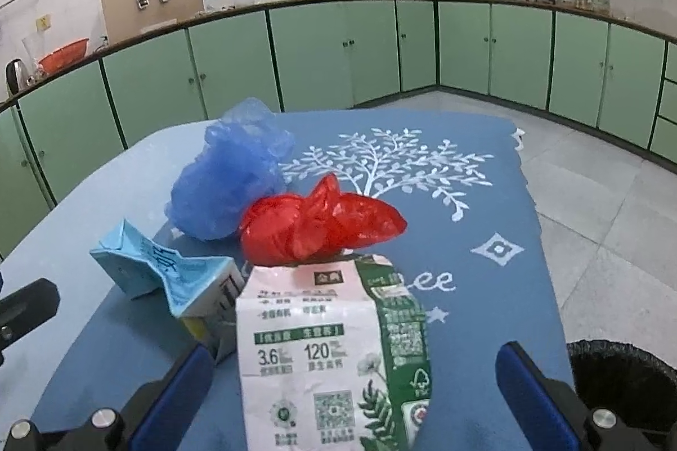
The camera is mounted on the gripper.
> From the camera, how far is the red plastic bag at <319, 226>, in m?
I'd estimate 0.164m.
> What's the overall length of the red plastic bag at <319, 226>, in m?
Estimated 0.083m.
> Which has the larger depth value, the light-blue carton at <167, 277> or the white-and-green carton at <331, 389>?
The light-blue carton is farther.
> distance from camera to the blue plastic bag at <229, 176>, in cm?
Roughly 19.2cm from the viewpoint.
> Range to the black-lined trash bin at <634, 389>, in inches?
I'd estimate 12.8in.
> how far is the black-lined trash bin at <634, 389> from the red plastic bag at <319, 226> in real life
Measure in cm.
47.4cm or so.
